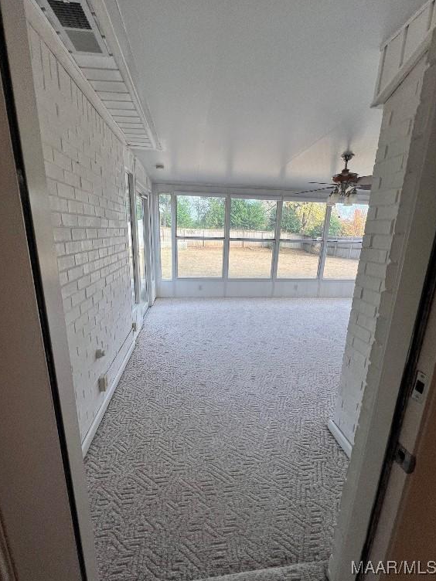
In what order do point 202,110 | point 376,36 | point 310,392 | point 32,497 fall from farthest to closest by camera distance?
point 310,392, point 202,110, point 376,36, point 32,497

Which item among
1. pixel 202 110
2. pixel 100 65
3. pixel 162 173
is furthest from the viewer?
pixel 162 173

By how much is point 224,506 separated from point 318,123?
3.01 meters

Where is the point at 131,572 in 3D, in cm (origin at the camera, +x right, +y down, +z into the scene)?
(-40, 129, 110)

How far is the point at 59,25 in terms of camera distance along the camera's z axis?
1.13 m

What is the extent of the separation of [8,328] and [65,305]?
1.05 meters

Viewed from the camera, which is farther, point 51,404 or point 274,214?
point 274,214

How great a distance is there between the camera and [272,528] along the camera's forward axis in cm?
128

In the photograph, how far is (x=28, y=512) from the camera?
0.56 meters

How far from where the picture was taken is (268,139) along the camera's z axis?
256 cm

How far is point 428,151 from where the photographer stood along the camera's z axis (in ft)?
1.91

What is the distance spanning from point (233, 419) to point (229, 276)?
4.08 meters

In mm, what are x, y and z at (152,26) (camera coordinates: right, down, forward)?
(-324, -1313, 1165)

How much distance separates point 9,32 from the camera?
453mm

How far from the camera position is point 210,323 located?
414 cm

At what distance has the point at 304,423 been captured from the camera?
6.62ft

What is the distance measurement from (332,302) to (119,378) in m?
4.97

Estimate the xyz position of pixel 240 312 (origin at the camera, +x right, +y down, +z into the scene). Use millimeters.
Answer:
(457, 436, 4751)

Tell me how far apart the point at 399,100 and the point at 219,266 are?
466 cm

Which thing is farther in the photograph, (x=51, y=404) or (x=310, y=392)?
(x=310, y=392)

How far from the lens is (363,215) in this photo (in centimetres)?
579

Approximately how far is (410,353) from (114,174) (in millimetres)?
2716

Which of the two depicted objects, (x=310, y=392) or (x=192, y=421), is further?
(x=310, y=392)
